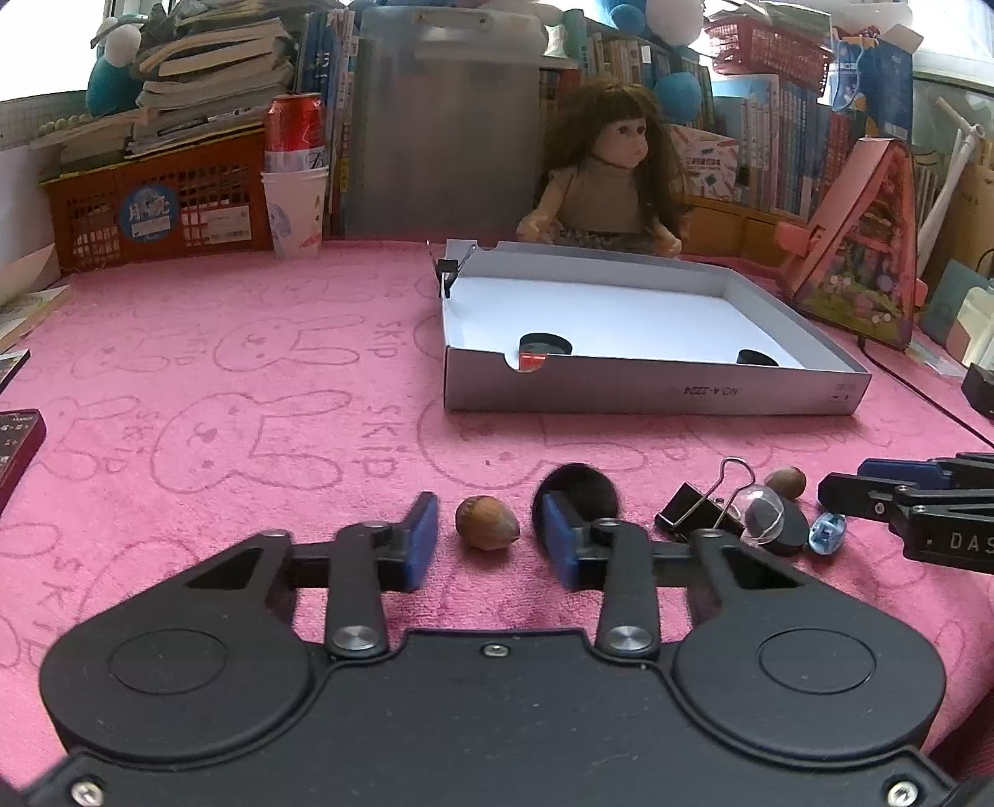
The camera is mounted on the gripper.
Prompt: Any idea how wide the hazelnut is? Round it. Write numbers in words.
Response: Two centimetres

Prompt: Please compare the grey tray and the hazelnut and say which is nearer to the camera.
Response: The hazelnut

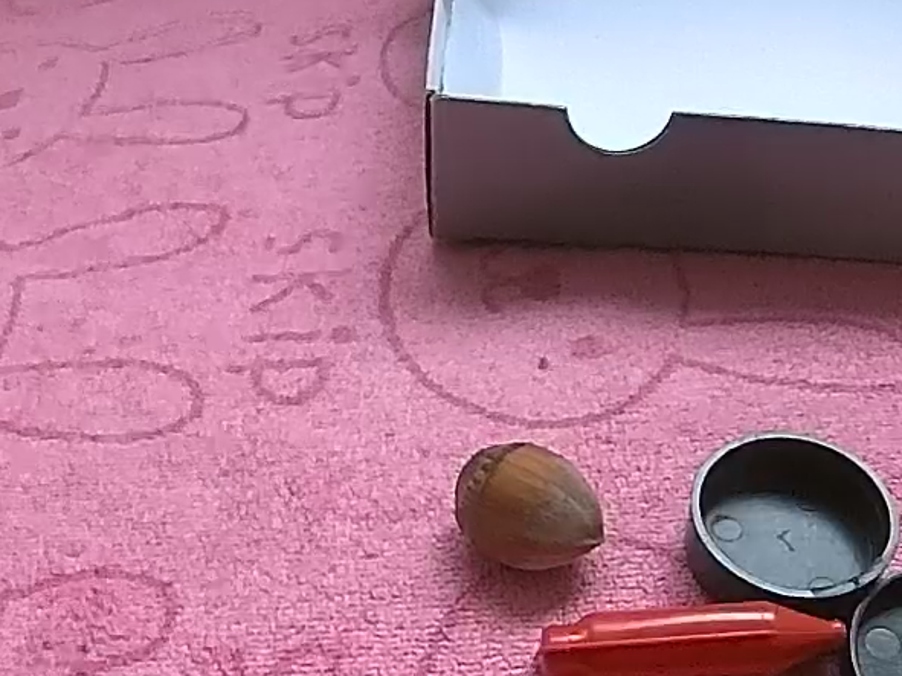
Prompt: Any idea how wide the brown hazelnut is? Round it. Write numbers in words.
Response: Two centimetres

